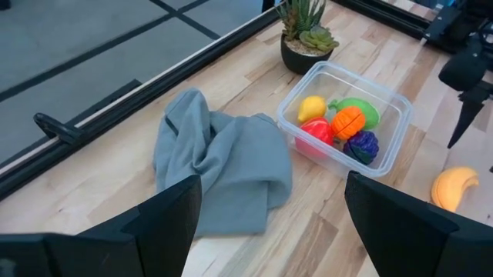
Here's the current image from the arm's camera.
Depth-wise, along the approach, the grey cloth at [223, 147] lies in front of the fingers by 19.3 centimetres.
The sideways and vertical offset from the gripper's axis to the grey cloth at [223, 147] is 4.2 centimetres left and 5.8 centimetres down.
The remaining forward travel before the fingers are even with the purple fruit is 23.8 centimetres.
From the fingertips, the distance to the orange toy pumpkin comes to 29.5 centimetres.
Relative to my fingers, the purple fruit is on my right.
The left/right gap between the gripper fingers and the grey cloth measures 4.2 centimetres left.
